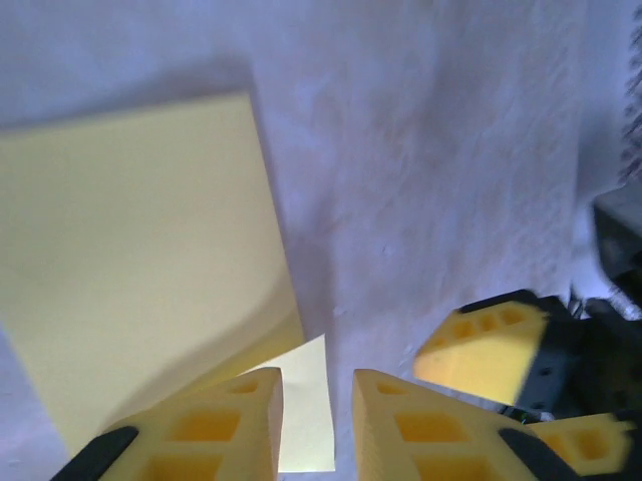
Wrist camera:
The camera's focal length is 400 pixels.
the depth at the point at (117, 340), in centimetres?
roughly 12.9 centimetres
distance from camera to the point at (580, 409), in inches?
roughly 7.2 inches
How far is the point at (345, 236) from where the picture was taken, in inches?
roughly 8.0 inches
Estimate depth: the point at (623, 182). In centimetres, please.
roughly 55.0 centimetres
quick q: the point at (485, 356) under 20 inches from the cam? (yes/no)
yes
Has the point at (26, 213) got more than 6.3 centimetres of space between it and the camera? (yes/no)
yes
